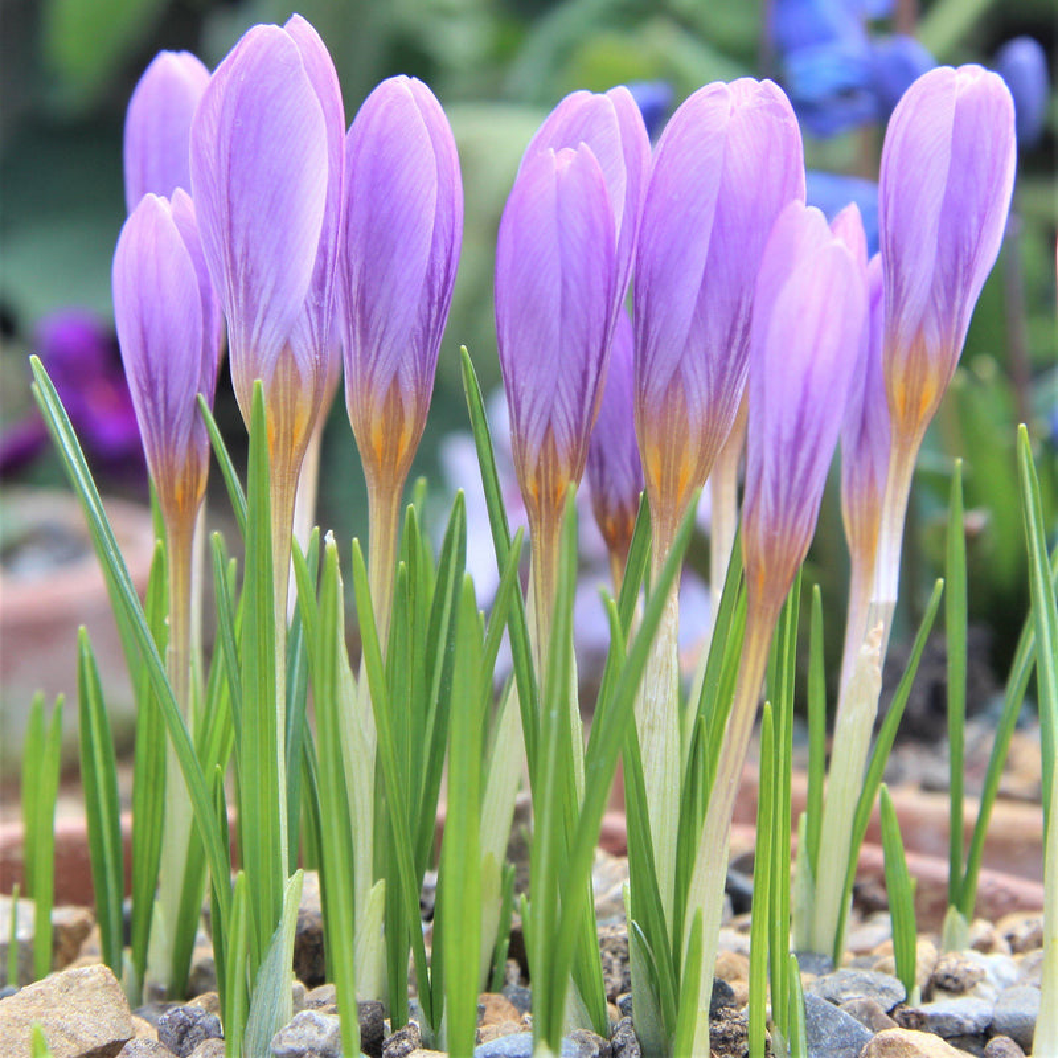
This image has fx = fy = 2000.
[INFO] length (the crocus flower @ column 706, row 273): 0.046 m.
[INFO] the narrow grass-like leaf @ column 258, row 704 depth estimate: 0.206 m.
